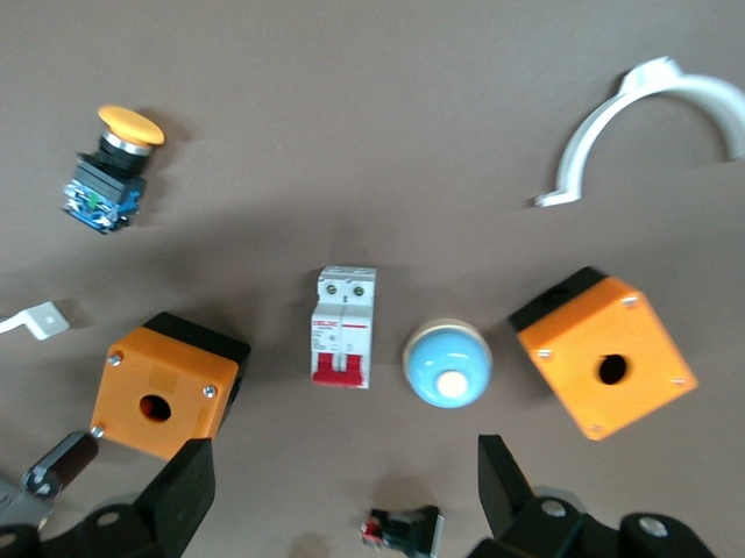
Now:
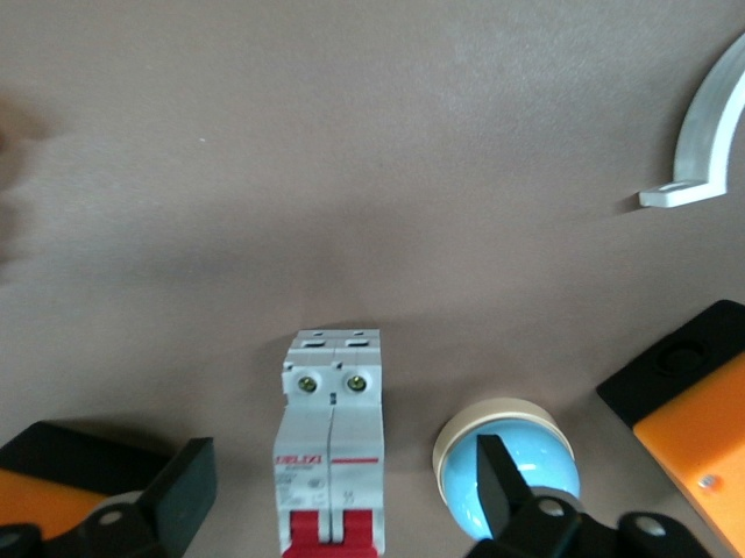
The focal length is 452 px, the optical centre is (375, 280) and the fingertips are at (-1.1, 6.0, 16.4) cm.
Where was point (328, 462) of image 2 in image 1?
[340, 325]
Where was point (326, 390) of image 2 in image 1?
[341, 293]
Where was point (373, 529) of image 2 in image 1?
[361, 365]
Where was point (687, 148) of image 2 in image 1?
[561, 170]
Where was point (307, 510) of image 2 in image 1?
[327, 353]
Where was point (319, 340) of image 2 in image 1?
[339, 269]
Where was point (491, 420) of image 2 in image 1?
[439, 328]
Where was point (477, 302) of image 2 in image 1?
[436, 257]
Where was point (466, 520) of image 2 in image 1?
[417, 383]
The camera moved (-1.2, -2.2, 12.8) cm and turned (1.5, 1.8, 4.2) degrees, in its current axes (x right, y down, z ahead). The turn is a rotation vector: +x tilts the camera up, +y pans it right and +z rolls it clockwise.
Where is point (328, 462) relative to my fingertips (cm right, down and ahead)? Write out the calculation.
In image 1: (340, 325)
Lens distortion: small
With the camera's turn undone = (340, 325) rotated by (-1.5, -1.8, -4.2) degrees = (329, 340)
Shift in y = 340 - 462 = -122 px
Pixels from centre = 340 - 280 = 60 px
Depth = (focal length × move down - pixels from centre × move ahead) / shift = (452 × (-2.2) - 60 × 12.8) / (-122) = (-994.4 - 768) / (-122) = -1762.4 / (-122) = 14.4 cm
Right of the camera = (x - centre x) × depth / focal length = (328 - 375) × 14.4 / 452 = -1.5 cm
Down from the camera = (y - centre y) × depth / focal length = (462 - 280) × 14.4 / 452 = 5.8 cm
From the fingertips = (right, down, depth) - fingertips = (-1.5, 5.8, 14.4) - (-1.1, 6.0, 16.4) = (-0.4, -0.2, -2.0) cm
Is that point where the fingertips would close? yes
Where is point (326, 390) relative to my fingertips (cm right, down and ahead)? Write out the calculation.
In image 1: (341, 293)
Lens distortion: small
With the camera's turn undone = (341, 293) rotated by (-1.5, -1.8, -4.2) degrees = (328, 308)
Shift in y = 308 - 390 = -82 px
Pixels from centre = 308 - 280 = 28 px
Depth = (focal length × move down - pixels from centre × move ahead) / shift = (452 × (-2.2) - 28 × 12.8) / (-82) = (-994.4 - 358.4) / (-82) = -1352.8 / (-82) = 16.5 cm
Right of the camera = (x - centre x) × depth / focal length = (326 - 375) × 16.5 / 452 = -1.8 cm
Down from the camera = (y - centre y) × depth / focal length = (390 - 280) × 16.5 / 452 = 4.0 cm
From the fingertips = (right, down, depth) - fingertips = (-1.8, 4.0, 16.5) - (-1.1, 6.0, 16.4) = (-0.7, -2.0, 0.1) cm
Is that point where the fingertips would close? no
